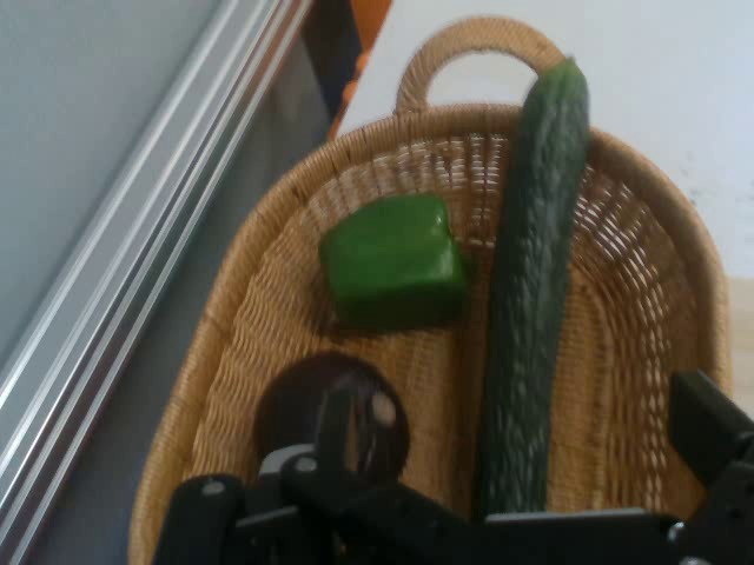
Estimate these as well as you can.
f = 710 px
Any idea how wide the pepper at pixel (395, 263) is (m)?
0.078

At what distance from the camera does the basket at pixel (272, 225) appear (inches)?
16.7

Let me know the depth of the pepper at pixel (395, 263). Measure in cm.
39.5

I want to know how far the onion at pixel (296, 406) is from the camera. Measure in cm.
35.3

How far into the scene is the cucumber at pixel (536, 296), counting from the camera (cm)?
35.3

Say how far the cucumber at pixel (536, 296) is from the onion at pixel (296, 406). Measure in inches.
5.2

